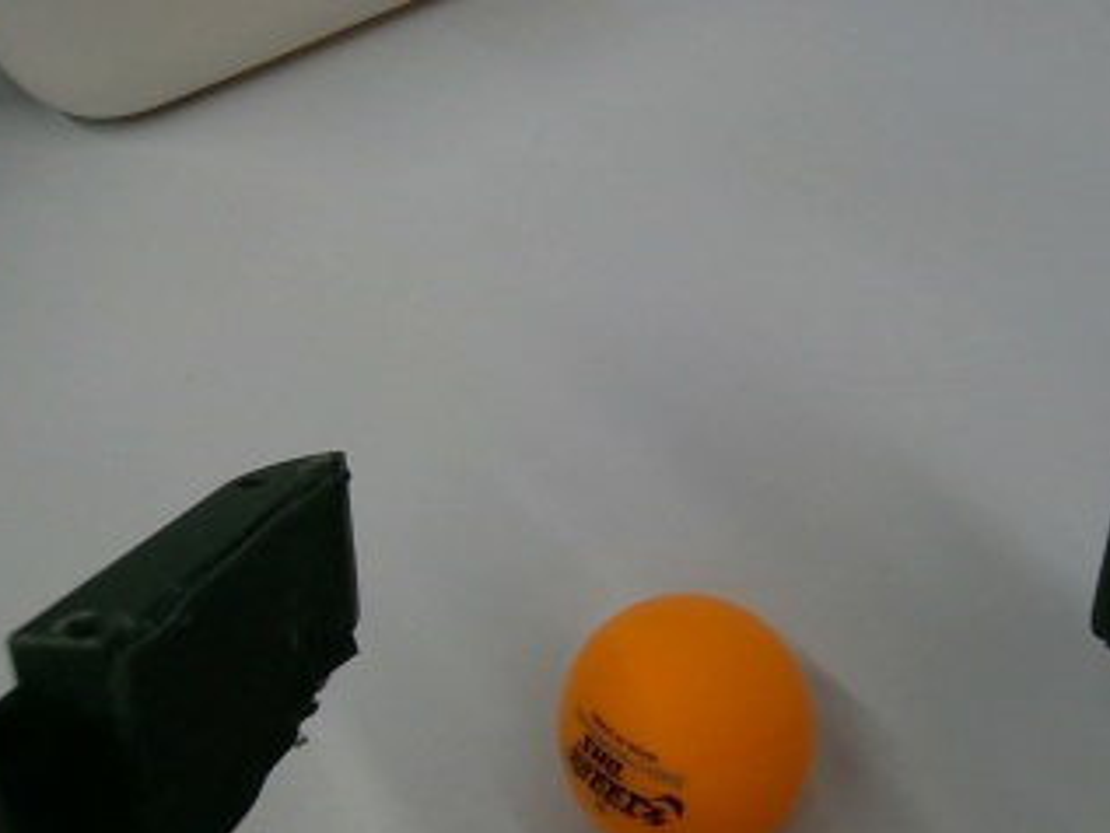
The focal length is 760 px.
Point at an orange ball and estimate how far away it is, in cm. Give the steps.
Pixel: (688, 705)
Edges: (562, 717), (810, 717)
Apparent size = 810 − 562 = 248 px
Actual size ≈ 3.7 cm
Depth = focal length × actual size / apparent size = 760 × 3.7 / 248 = 11.3 cm
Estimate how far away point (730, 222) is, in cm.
22.2
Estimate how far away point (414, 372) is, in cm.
19.6
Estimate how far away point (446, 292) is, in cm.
21.3
